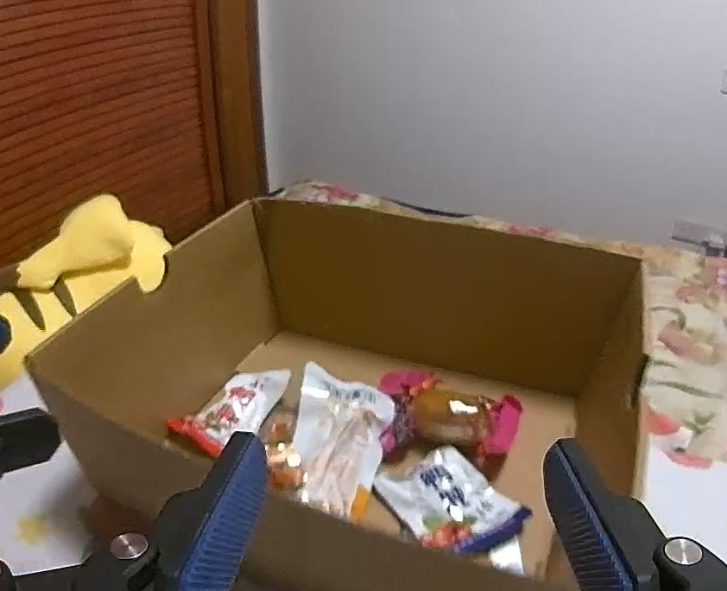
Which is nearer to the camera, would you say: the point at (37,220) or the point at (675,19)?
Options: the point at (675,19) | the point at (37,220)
the point at (37,220)
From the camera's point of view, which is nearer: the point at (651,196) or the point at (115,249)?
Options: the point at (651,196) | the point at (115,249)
the point at (115,249)
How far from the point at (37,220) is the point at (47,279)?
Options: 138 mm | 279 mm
279 mm
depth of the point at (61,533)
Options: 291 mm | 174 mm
291 mm
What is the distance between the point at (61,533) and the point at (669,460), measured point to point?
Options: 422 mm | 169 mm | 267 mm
422 mm
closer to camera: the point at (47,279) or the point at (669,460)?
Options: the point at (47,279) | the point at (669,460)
the point at (669,460)
